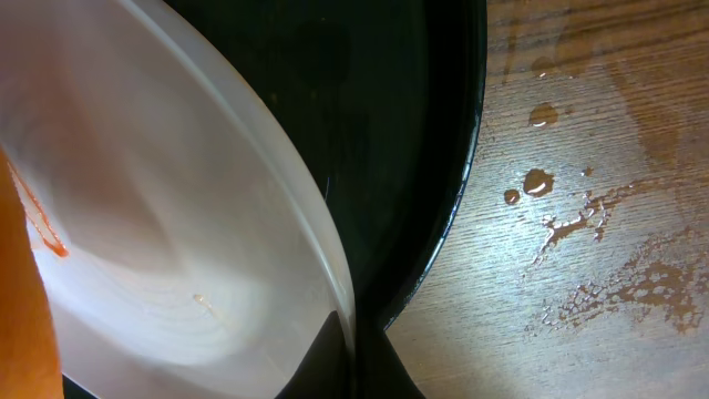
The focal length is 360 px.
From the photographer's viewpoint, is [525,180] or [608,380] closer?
[525,180]

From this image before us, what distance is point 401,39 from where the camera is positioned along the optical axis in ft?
0.480

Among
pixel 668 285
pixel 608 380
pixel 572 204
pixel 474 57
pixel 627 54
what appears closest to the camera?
pixel 474 57

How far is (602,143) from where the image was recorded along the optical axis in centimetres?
17.5

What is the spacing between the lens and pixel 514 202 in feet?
0.599

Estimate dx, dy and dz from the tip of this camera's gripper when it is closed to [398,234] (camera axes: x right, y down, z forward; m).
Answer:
(0.023, -0.017, 0.084)

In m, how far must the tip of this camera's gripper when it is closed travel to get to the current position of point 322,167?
0.086

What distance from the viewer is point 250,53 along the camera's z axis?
14.4cm

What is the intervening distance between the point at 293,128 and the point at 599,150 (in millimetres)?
150

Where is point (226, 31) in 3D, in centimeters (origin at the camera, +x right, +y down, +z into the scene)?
(-4.9, -6.6, 14.0)

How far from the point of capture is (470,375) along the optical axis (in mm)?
227

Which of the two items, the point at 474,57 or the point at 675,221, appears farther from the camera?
the point at 675,221

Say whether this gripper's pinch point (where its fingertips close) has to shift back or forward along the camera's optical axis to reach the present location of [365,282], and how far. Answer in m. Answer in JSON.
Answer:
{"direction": "forward", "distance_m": 0.092}

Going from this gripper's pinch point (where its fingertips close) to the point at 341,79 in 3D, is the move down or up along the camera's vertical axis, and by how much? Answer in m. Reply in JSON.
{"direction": "up", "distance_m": 0.085}

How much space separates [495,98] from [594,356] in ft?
0.620

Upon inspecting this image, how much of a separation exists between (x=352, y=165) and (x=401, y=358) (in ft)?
0.411

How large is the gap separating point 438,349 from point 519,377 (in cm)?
6.4

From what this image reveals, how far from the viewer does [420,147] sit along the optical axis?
0.538 ft

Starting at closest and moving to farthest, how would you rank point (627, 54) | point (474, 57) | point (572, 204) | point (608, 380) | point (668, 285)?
point (474, 57)
point (627, 54)
point (572, 204)
point (668, 285)
point (608, 380)

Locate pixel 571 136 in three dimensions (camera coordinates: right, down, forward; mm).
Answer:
(106, -30, 172)

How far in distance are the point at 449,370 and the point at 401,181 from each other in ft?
0.436

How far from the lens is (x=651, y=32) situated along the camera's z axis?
157 millimetres

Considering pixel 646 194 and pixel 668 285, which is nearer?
pixel 646 194

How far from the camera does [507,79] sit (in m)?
0.159

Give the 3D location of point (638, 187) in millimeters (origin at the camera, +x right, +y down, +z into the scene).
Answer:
(151, -6, 187)

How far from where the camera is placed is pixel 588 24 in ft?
0.503

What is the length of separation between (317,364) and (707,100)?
0.726ft
